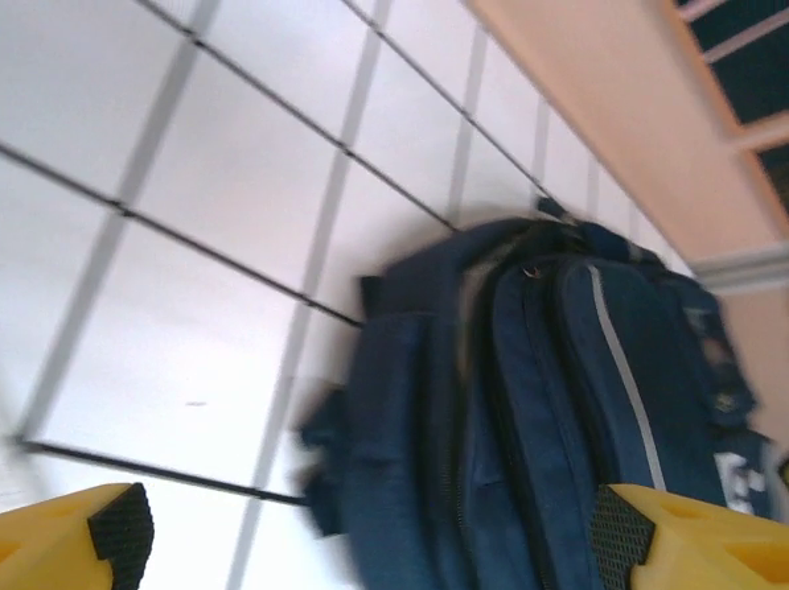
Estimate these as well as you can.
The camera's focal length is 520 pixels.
### I need to center on the backpack at (538, 366). Shift left or right? Tell me briefly.
To bring the tool in line with the backpack at (538, 366), nudge it right.

### Is the gripper going to be short of the backpack at (538, 366) even after moving 4.9 inches in the direction it points?
yes

